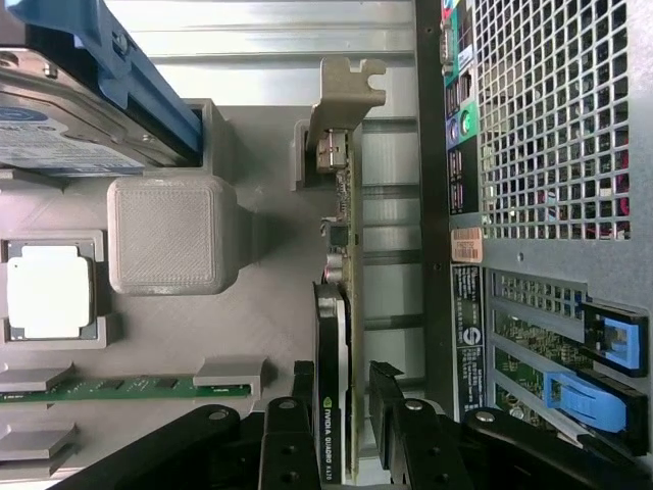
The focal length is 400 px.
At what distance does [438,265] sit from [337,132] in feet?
0.368

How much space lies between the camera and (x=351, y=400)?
165mm

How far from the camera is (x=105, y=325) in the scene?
8.58 inches

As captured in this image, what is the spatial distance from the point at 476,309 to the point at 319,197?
0.111 m

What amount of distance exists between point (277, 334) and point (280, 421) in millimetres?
144

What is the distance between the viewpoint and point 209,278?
9.5 cm

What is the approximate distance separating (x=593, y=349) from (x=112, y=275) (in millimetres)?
132

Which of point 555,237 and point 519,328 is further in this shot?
point 519,328

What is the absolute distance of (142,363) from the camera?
0.233 m

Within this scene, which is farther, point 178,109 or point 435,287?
point 435,287

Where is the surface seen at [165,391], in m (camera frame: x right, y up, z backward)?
(-0.085, -0.075, -0.212)

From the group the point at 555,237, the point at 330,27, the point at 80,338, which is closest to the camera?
the point at 555,237

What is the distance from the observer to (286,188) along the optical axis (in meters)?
0.236

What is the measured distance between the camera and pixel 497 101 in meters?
0.173

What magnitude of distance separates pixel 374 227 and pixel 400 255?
2.3 cm

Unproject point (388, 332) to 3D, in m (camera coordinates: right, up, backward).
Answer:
(0.038, -0.051, -0.247)

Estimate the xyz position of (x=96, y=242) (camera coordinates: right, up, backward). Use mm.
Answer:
(-124, 4, -216)

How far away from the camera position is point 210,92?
236 mm

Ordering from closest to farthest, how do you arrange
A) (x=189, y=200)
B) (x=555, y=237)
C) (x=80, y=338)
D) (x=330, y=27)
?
(x=189, y=200) < (x=555, y=237) < (x=80, y=338) < (x=330, y=27)

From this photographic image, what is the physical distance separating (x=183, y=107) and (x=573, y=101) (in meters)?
0.144

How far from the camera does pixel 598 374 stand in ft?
0.379

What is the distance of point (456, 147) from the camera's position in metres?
0.213
